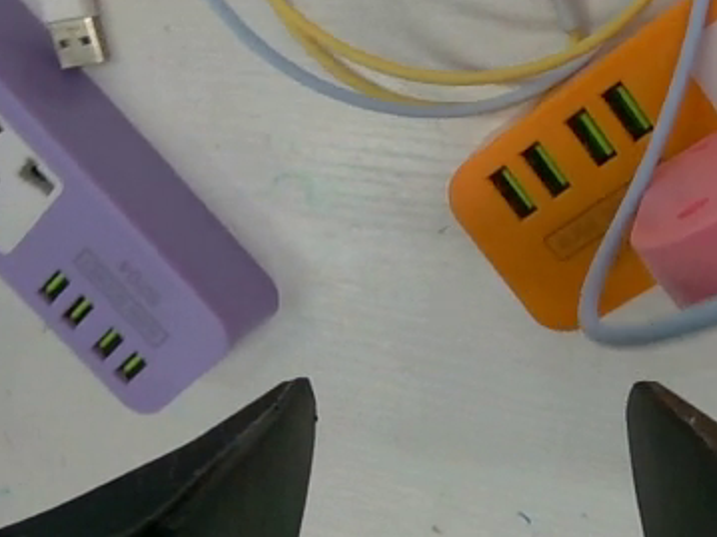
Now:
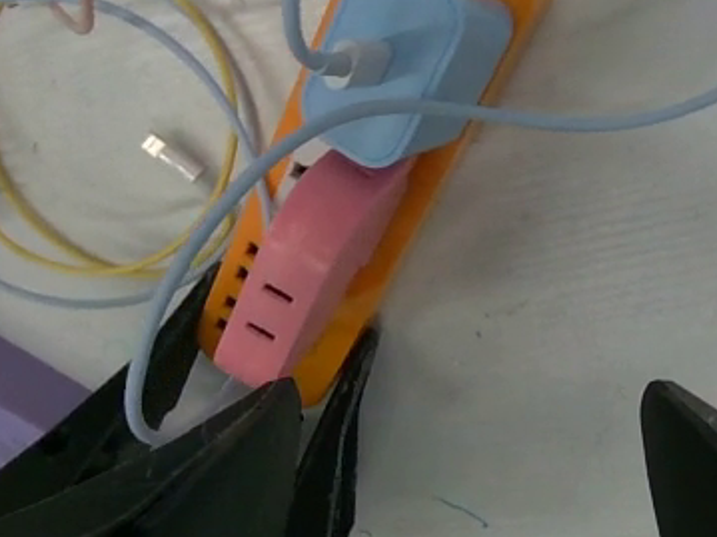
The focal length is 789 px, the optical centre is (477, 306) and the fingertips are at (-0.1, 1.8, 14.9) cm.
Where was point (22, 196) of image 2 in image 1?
out of view
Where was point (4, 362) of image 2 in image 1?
[129, 153]
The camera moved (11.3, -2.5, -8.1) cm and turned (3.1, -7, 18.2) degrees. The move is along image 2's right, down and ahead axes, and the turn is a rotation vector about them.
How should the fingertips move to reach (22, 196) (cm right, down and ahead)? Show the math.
Match in image 1: out of view, so can't triangulate
Depth by eye: about 29.2 cm
Right of the camera: about -17.0 cm
Down from the camera: about -4.1 cm
Offset = (right, down, depth) - fingertips = (-17.0, -4.1, 29.2) - (-0.1, 1.8, 14.9) = (-16.9, -5.9, 14.3) cm
Would closing now pinch that exact spot? no
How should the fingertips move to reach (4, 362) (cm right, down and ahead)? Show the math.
Match in image 1: (129, 153)
Lens distortion: small
Corrected for the turn = (129, 153) rotated by (-3.1, 7, -18.2) degrees = (217, 298)
Disparity in x = 217 - 4 = 213 px
Pixels from centre = 217 - 477 = -260 px
Depth = (focal length * move right - pixels from centre * move ahead) / disparity = (789 * 11.3 - (-260) * (-8.1)) / 213 = (8915.7 - 2106) / 213 = 6809.7 / 213 = 32.0 cm
Right of the camera: about -19.4 cm
Down from the camera: about 2.3 cm
Offset = (right, down, depth) - fingertips = (-19.4, 2.3, 32.0) - (-0.1, 1.8, 14.9) = (-19.3, 0.5, 17.1) cm
Would closing now pinch that exact spot? no
